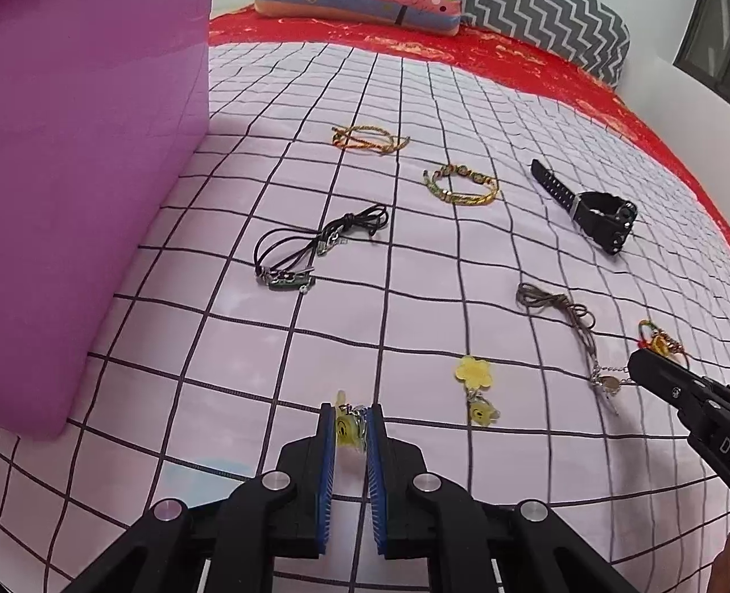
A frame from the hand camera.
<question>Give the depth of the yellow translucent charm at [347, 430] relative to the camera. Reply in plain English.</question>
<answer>Maybe 12.4 centimeters.</answer>
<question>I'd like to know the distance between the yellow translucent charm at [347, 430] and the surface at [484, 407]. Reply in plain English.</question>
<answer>They're about 7.9 centimeters apart.</answer>
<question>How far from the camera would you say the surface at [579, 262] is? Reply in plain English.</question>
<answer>Somewhere near 25.5 centimeters.</answer>
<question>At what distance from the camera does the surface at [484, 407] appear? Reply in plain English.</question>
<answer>About 16.4 centimeters.</answer>
